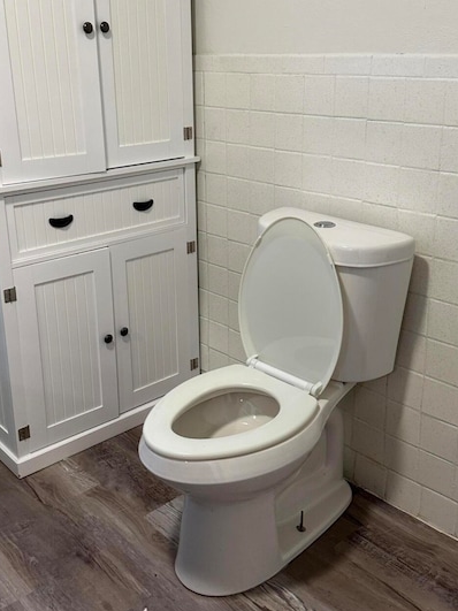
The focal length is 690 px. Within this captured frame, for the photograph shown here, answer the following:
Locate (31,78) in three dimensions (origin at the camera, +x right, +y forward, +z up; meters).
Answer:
(-0.54, 1.84, 0.62)

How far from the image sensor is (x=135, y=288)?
2274 millimetres

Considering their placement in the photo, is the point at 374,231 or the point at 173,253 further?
the point at 173,253

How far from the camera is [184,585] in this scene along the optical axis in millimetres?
1758

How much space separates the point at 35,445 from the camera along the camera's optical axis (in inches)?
85.0

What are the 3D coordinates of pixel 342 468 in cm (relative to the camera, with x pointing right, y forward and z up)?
(33, 206, -47)

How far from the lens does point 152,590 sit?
1.75 meters

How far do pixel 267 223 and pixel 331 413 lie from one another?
54 centimetres

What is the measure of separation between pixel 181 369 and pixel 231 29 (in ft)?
3.90

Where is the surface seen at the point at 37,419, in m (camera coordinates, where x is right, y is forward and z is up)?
(-0.59, 2.14, -0.35)

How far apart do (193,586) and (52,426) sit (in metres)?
0.71

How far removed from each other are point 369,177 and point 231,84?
0.59m

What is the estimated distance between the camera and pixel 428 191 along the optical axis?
1.71m

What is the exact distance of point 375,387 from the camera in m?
1.98

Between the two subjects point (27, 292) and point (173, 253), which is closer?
point (27, 292)

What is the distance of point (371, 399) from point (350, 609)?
0.55 metres

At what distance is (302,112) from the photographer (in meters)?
1.94

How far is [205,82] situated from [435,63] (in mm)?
848

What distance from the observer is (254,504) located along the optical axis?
5.53 feet

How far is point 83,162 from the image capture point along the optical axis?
2.01m
